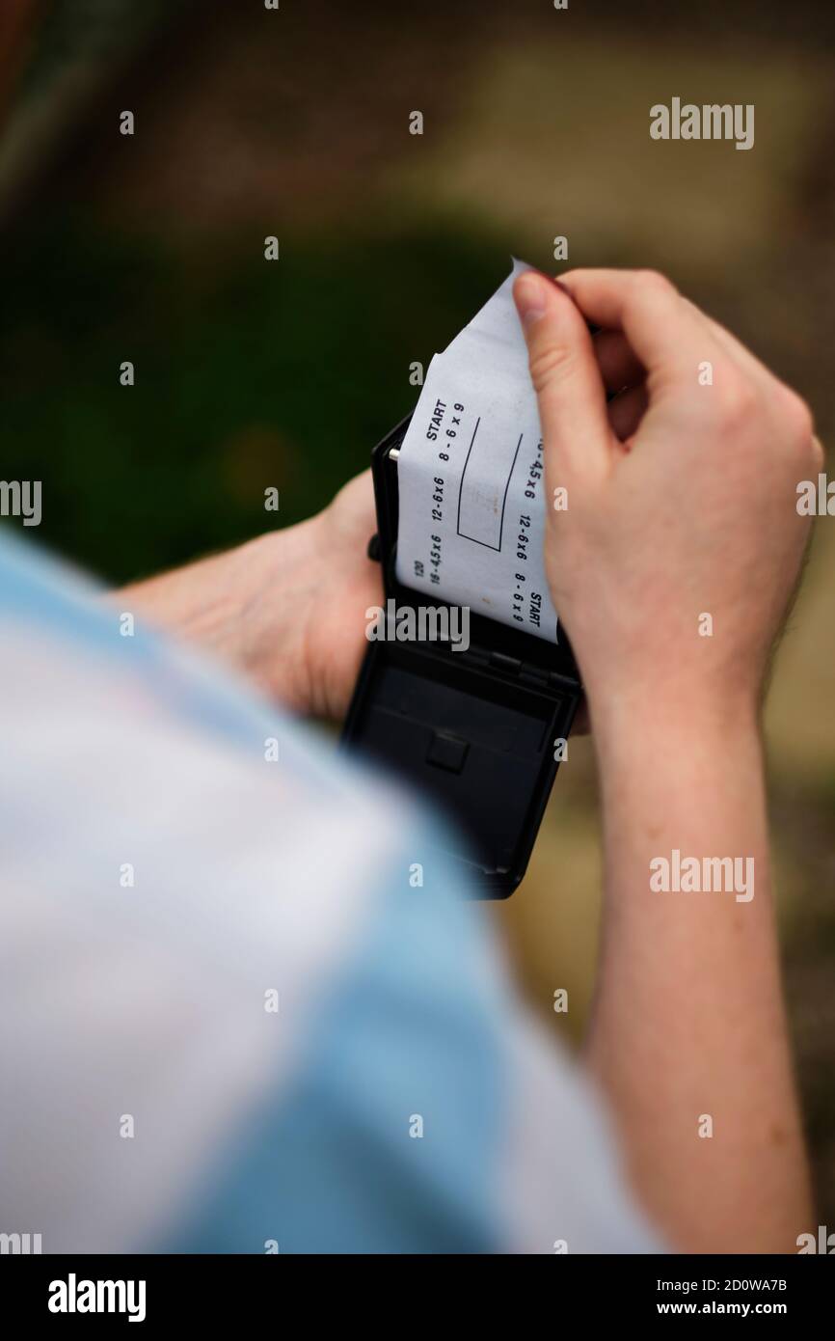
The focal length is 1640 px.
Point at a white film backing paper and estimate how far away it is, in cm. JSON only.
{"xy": [477, 478], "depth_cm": 58.2}
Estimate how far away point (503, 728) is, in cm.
64.2
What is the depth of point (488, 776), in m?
0.640
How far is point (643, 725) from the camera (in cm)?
52.9
